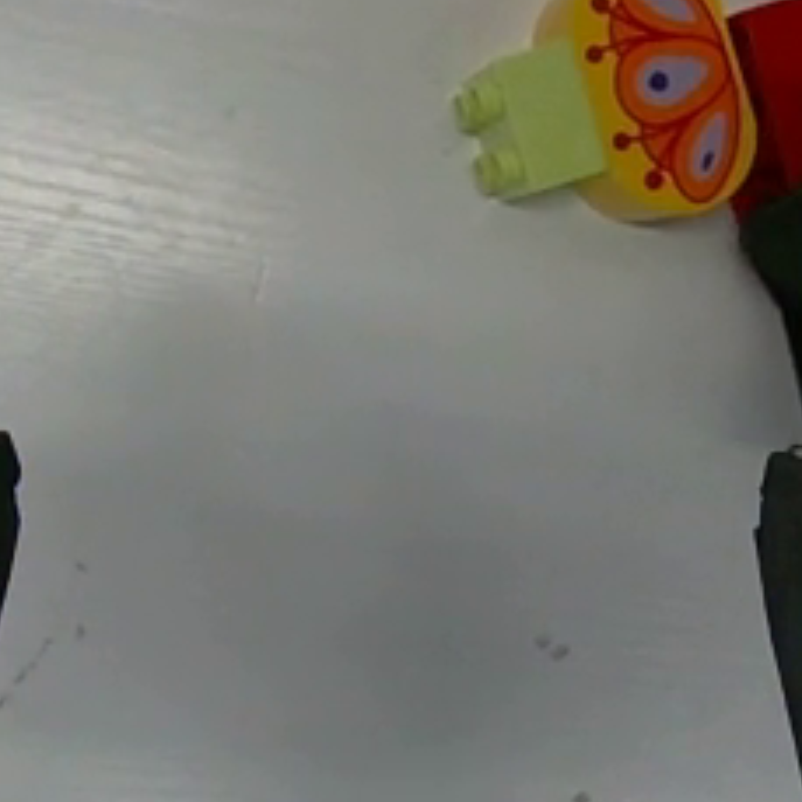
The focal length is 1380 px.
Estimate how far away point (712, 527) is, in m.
0.356
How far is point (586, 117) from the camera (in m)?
0.317
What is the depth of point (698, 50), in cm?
32.1
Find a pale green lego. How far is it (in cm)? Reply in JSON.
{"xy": [523, 106], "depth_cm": 31.6}
